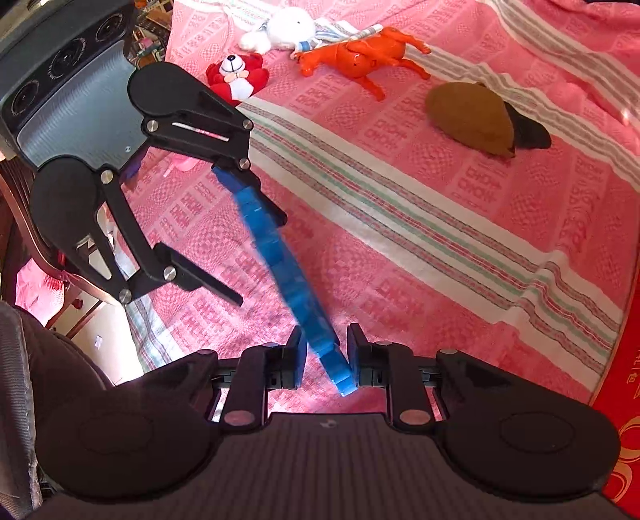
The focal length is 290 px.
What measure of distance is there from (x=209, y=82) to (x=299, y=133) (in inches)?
7.56

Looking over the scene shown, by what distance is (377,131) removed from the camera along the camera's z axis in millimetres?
291

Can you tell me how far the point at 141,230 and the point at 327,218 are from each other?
0.161 metres

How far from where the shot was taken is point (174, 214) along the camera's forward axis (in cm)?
29.2

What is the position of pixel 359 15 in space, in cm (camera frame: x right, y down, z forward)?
(5.4, -43.4, 40.0)

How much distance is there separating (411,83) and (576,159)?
0.730 ft

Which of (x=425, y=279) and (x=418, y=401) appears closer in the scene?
(x=418, y=401)

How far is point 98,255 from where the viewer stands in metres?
0.116

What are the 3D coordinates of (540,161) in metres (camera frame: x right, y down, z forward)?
(0.223, -0.103, 0.246)

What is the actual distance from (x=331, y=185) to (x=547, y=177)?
0.726 ft

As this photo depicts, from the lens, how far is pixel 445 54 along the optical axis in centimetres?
34.4

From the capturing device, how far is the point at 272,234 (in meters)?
0.153

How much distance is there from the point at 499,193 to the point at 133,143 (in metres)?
0.285

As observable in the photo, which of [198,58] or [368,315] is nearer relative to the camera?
[368,315]

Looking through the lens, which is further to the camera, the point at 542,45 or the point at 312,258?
the point at 542,45

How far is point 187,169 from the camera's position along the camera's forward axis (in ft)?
1.027

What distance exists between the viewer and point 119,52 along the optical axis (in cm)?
10.7

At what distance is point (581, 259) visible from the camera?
19.3 cm

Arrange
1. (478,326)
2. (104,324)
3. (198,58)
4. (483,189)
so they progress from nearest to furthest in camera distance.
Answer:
(478,326) → (483,189) → (198,58) → (104,324)

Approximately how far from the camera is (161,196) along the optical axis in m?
0.307

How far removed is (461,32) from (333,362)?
52.6cm

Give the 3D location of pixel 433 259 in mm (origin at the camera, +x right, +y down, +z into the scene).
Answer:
(82, 0, 227)

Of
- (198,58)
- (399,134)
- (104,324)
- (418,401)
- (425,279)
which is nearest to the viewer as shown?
(418,401)
